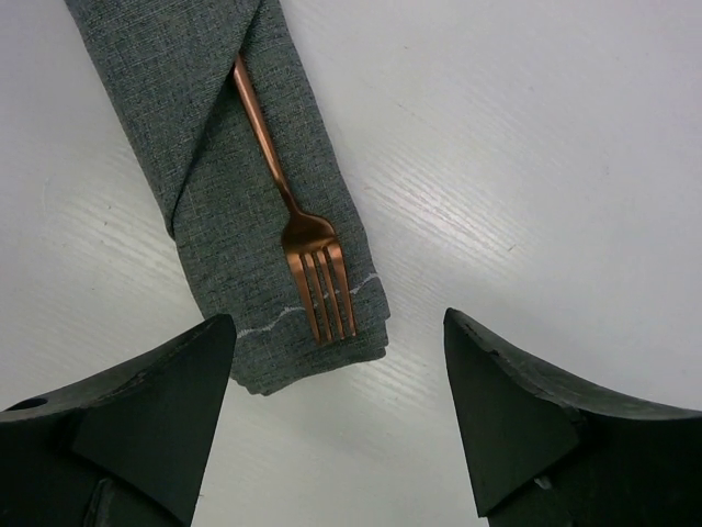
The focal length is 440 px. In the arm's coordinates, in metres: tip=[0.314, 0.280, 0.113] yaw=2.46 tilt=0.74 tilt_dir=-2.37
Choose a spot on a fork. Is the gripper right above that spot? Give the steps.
Fork: pixel (310, 240)
Where the gripper would land: (328, 289)
Offset right in the image ≈ -0.008 m
Offset up in the image ≈ 0.024 m
Image right, in the arm's axes = (cos(yaw), sin(yaw)) = (cos(2.46), sin(2.46)) = (-0.777, 0.630)
Image up, in the arm's axes = (-sin(yaw), cos(yaw)) = (-0.630, -0.777)
Move = offset right × image right + offset up × image up = -0.008 × (-0.777, 0.630) + 0.024 × (-0.630, -0.777) = (-0.009, -0.024) m
Target = tip + move = (0.314, 0.280) + (-0.009, -0.024) = (0.305, 0.256) m
Length of the move = √((-0.009)² + (-0.024)²) = 0.026 m
Lined up (within 0.02 m)? 0.026 ≥ 0.02, so no
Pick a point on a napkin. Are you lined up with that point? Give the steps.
Napkin: pixel (161, 54)
Where the gripper would land: (328, 289)
Offset right in the image ≈ -0.069 m
Offset up in the image ≈ 0.104 m
Image right, in the arm's axes = (cos(yaw), sin(yaw)) = (cos(2.46), sin(2.46)) = (-0.777, 0.630)
Image up, in the arm's axes = (-sin(yaw), cos(yaw)) = (-0.630, -0.777)
Move = offset right × image right + offset up × image up = -0.069 × (-0.777, 0.630) + 0.104 × (-0.630, -0.777) = (-0.012, -0.124) m
Target = tip + move = (0.314, 0.280) + (-0.012, -0.124) = (0.302, 0.156) m
Length of the move = √((-0.012)² + (-0.124)²) = 0.125 m
Lined up (within 0.02 m)? 0.125 ≥ 0.02, so no
